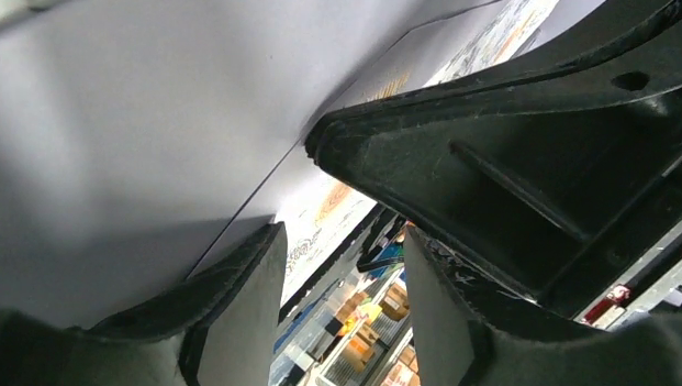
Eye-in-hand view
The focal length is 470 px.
**Estimate depth: pixel x=190, y=225.**
Pixel x=190, y=225 sits about 4.2 in away.

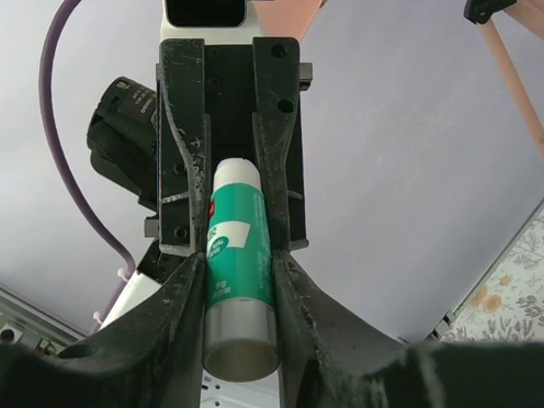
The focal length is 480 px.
**Estimate depth: pixel x=127, y=0.**
Pixel x=127, y=0 sits about 26.9 in away.

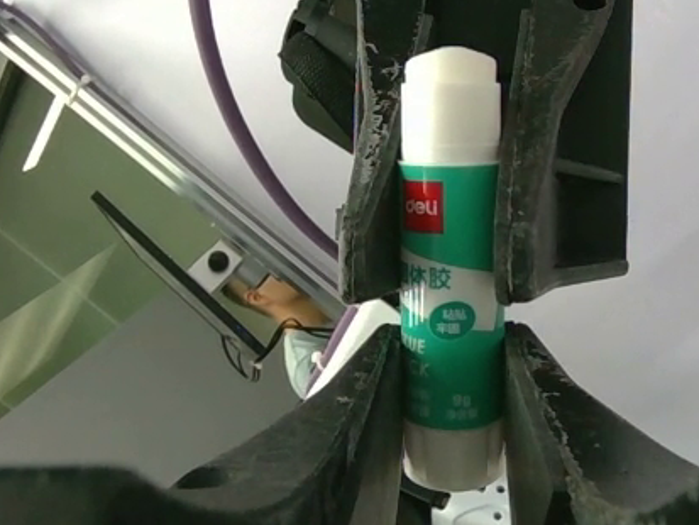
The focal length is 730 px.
**Estimate depth: pixel x=117, y=285.**
Pixel x=117, y=285 sits about 130.5 in away.

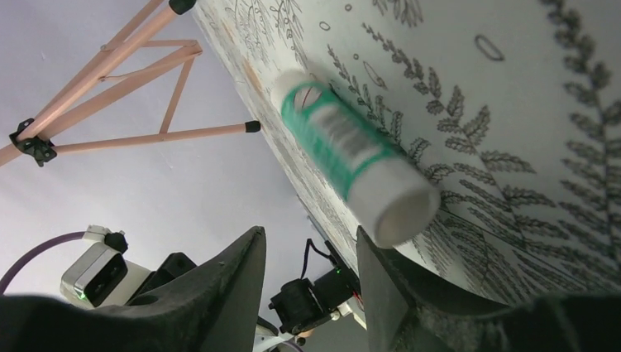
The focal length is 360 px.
**Estimate depth: pixel x=252, y=47.**
Pixel x=252, y=47 sits about 8.9 in away.

